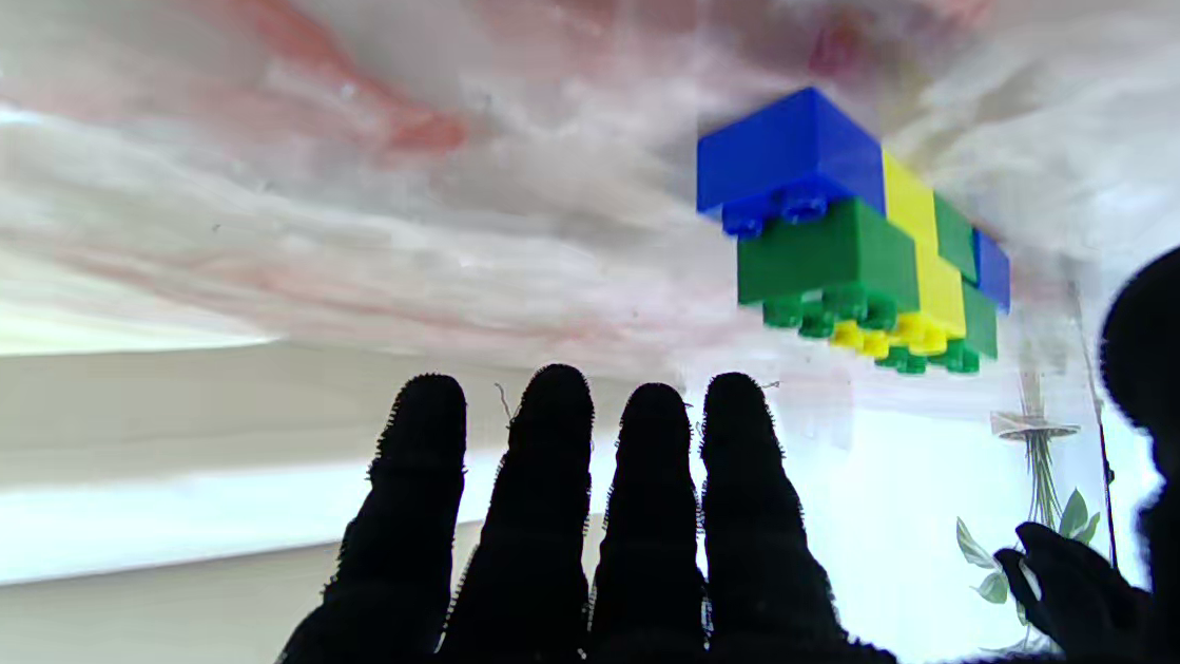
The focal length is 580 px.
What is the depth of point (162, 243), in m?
0.230
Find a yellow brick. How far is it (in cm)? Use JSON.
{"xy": [911, 214], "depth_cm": 14.7}
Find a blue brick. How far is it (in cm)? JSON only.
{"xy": [790, 162], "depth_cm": 11.8}
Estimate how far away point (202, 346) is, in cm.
39.6
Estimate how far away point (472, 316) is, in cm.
32.7
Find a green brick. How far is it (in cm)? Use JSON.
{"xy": [827, 272], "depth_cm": 12.5}
